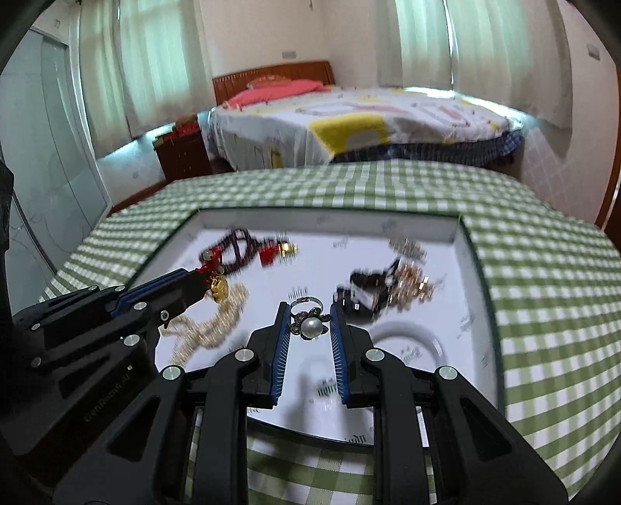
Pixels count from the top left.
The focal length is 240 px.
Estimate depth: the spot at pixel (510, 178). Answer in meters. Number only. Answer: 0.377
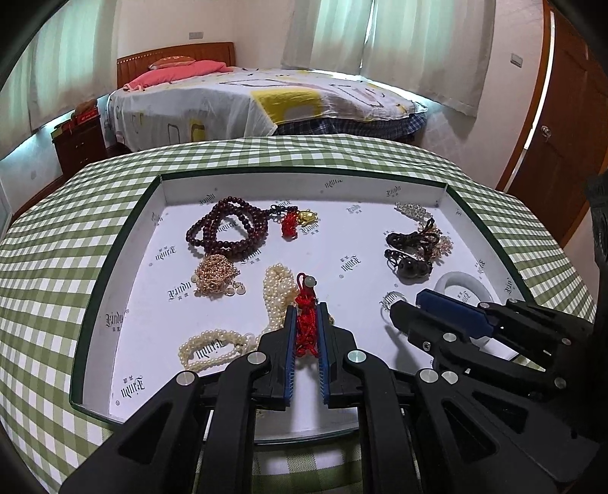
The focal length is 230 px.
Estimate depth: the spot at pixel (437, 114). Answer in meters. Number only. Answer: 1.237
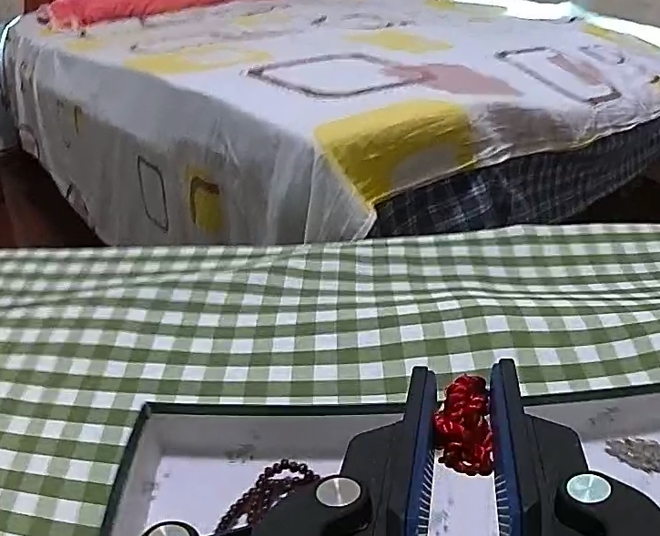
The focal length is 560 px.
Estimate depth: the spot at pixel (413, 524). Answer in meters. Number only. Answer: 0.077
